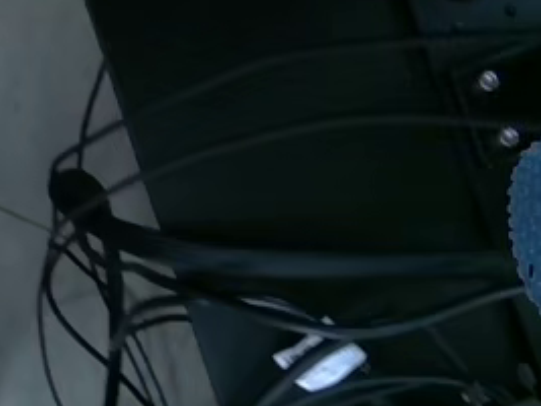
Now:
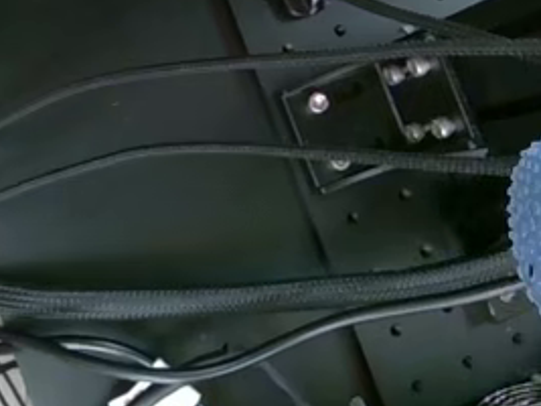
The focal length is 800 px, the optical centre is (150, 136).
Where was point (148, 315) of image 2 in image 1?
[317, 276]
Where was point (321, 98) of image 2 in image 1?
[491, 76]
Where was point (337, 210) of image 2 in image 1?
[501, 185]
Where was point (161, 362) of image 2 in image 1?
[329, 320]
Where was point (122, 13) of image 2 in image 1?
out of view
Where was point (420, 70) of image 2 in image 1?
out of view
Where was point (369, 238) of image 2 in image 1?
hidden
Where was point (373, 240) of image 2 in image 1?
hidden
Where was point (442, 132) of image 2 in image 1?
out of view
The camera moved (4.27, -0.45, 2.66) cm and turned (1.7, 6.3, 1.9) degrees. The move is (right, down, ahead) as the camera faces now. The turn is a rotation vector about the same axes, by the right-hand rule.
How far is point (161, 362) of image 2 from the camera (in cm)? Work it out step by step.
In image 1: (329, 320)
Lens distortion: small
Corrected for the turn = (329, 320) rotated by (-1.7, -6.3, -1.9) degrees = (246, 337)
Shift in x = 246 − 161 = 85 px
Pixels from centre = 246 − 150 = 96 px
Depth = (focal length × move right − pixels from centre × move ahead) ÷ shift = (800 × 4.27 − 96 × 2.66) ÷ 85 = (3416 − 255.36) ÷ 85 = 3160.64 ÷ 85 = 37.2 cm
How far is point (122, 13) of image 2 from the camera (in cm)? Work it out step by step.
In image 1: out of view, so can't triangulate
Depth by eye ≈ 40.8 cm
